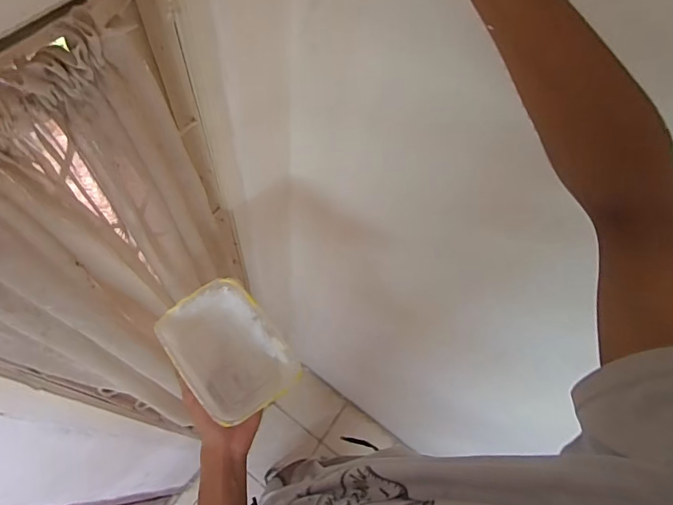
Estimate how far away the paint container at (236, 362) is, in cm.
54.4
